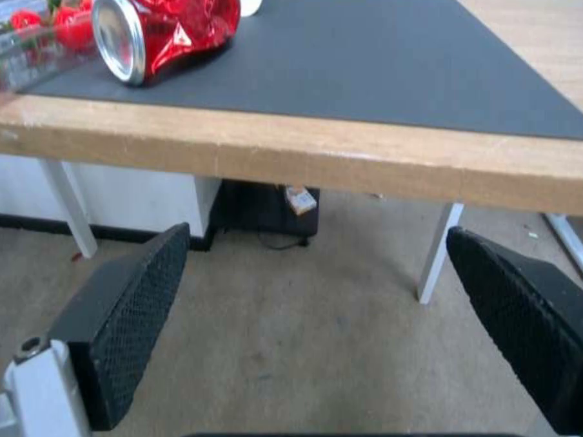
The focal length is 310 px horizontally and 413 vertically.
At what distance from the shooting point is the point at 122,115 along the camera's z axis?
0.218 m

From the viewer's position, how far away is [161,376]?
86.1cm

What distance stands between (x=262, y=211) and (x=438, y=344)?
2.260 ft

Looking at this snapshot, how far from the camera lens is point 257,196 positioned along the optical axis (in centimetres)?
126.2

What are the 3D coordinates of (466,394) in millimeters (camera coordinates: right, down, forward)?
(471, 357, 841)

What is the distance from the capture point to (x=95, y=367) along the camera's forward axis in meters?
0.063

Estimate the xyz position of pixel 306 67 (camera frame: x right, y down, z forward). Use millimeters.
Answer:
(13, -101, 282)

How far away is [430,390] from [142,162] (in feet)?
2.902

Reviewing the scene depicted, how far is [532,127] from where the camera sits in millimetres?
210

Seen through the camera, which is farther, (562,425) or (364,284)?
(364,284)

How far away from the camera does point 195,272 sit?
1.096 meters

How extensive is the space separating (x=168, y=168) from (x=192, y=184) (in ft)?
2.848

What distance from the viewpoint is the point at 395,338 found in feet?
3.131

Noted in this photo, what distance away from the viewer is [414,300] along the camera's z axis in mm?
1051

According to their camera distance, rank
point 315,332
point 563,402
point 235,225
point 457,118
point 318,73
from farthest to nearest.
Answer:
point 235,225
point 315,332
point 318,73
point 457,118
point 563,402

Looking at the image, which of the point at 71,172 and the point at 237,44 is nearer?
the point at 237,44

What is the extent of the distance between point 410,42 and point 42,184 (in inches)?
50.00
